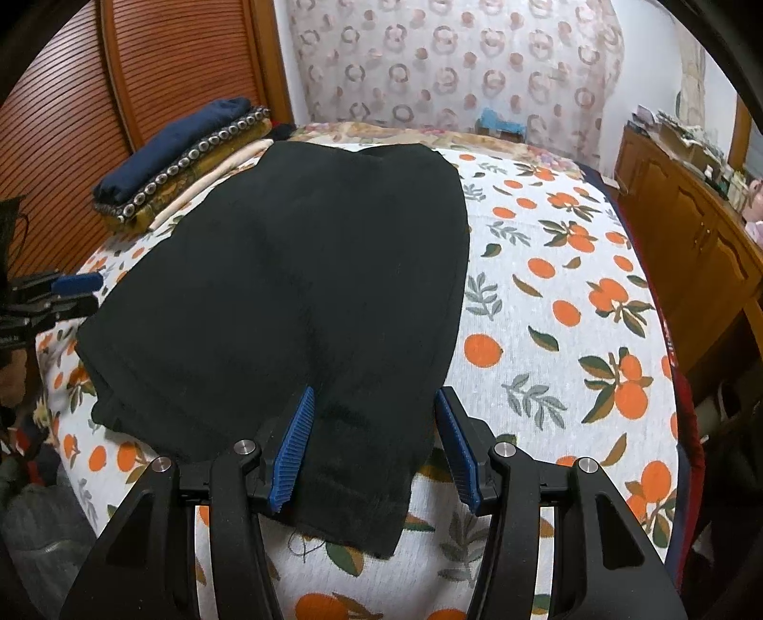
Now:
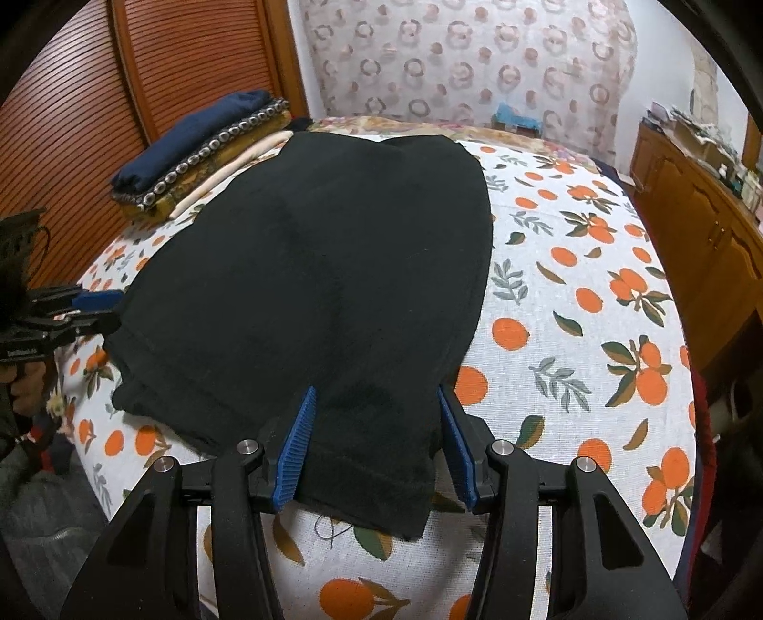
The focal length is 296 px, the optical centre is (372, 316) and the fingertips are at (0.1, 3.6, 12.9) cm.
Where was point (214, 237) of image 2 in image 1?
[192, 250]
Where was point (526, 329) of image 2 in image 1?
[499, 346]
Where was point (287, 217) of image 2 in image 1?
[265, 230]
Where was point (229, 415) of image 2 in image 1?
[207, 434]
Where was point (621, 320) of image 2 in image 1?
[600, 332]
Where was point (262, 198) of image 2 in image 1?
[240, 210]
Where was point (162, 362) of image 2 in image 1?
[141, 379]
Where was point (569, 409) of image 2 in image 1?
[543, 427]
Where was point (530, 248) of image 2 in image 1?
[506, 260]
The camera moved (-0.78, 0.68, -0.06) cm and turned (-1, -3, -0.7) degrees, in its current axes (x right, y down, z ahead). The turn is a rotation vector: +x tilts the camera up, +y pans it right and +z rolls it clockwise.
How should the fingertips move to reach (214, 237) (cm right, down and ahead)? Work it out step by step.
In image 1: (192, 250)
Lens distortion: too large to triangulate
Depth by eye ≈ 20.3 cm
Right of the camera ≈ -12.5 cm
Down from the camera ≈ -6.2 cm
Offset = (right, down, depth) - fingertips = (-12.5, -6.2, 20.3) - (0.1, 3.6, 12.9) = (-12.6, -9.8, 7.4) cm
Would closing now pinch that exact spot? no
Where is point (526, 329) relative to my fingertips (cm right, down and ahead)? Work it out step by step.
In image 1: (499, 346)
Lens distortion: noticeable, but triangulation still works here
Without the rotation = (499, 346) rotated by (1, 3, 0.7) degrees = (517, 343)
Disparity in y = 343 - 329 = 14 px
Pixels from centre = 343 - 316 = 27 px
Depth = (focal length * move down - pixels from centre * move ahead) / disparity = (296 * 0.68 - 27 * (-0.06)) / 14 = (201.28 - (-1.62)) / 14 = 202.9 / 14 = 14.5 cm
Right of the camera ≈ 8.3 cm
Down from the camera ≈ 0.7 cm
Offset = (right, down, depth) - fingertips = (8.3, 0.7, 14.5) - (0.1, 3.6, 12.9) = (8.2, -2.9, 1.6) cm
Would closing now pinch that exact spot? no
